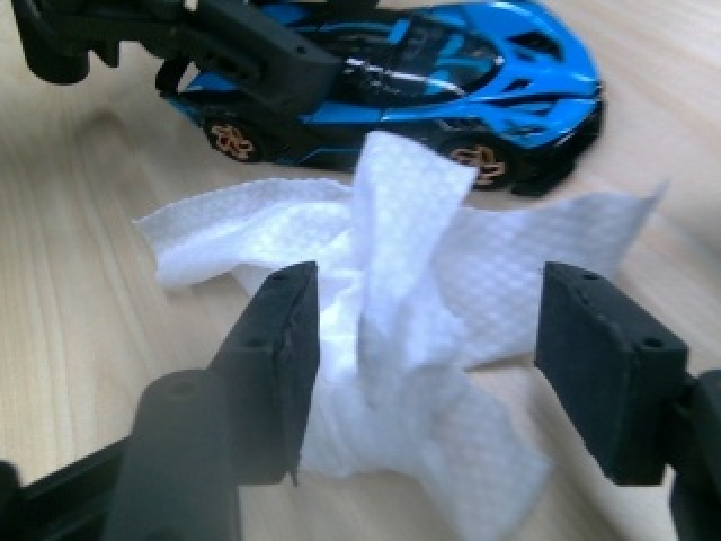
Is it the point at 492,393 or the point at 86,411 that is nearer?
the point at 492,393

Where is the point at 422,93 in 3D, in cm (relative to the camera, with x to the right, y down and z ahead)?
(1.9, -5.4, 14.9)

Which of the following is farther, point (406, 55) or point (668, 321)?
point (406, 55)

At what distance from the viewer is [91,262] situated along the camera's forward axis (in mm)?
184

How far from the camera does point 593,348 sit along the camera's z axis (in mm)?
71

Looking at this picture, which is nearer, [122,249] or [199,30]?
[199,30]

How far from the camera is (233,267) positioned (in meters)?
0.15

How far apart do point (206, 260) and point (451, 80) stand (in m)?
0.10

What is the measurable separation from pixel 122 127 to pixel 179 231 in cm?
9.3

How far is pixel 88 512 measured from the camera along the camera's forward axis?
0.06 m

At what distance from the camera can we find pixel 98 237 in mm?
190

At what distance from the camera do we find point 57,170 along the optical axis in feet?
0.73

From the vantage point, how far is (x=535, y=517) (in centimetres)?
10.3

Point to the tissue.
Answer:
[395, 339]

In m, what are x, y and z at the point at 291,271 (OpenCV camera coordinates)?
(-0.013, 0.000, 0.093)

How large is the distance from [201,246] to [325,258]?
0.05 metres

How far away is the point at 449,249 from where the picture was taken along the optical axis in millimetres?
103

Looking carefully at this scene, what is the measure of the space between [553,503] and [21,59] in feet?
1.16
